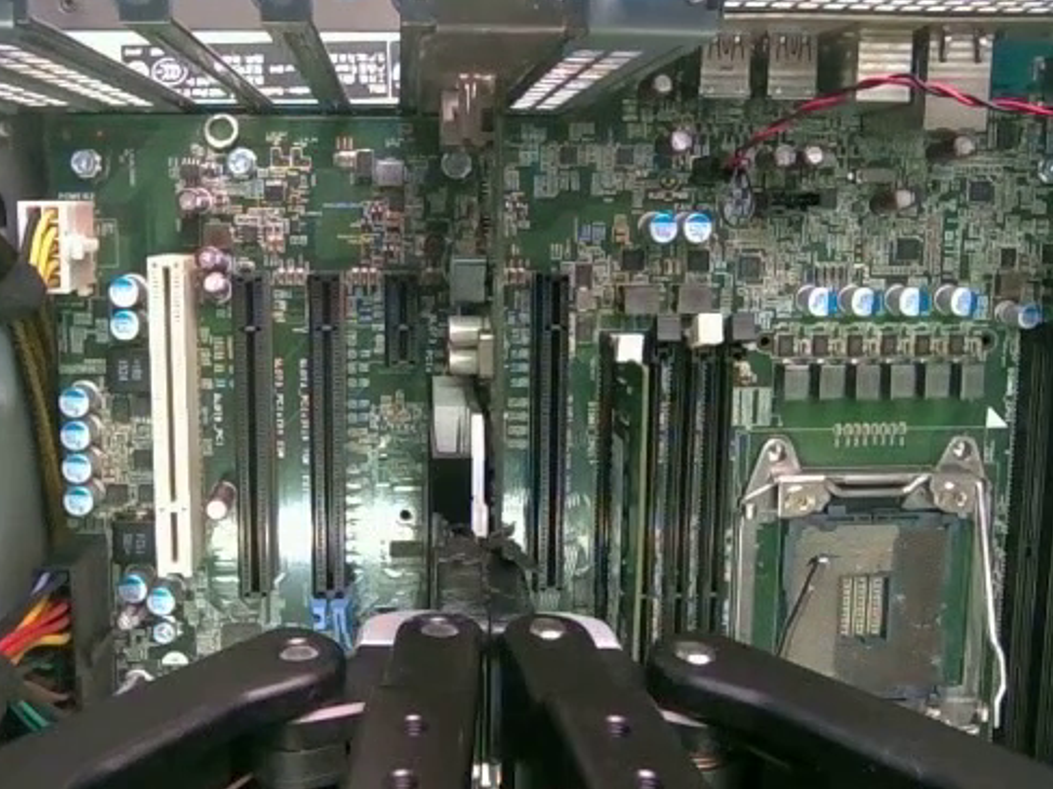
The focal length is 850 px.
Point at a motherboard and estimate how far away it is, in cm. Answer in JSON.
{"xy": [647, 353], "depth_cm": 22.7}
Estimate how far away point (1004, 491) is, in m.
0.252
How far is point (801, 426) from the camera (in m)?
0.246
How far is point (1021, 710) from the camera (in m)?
0.254
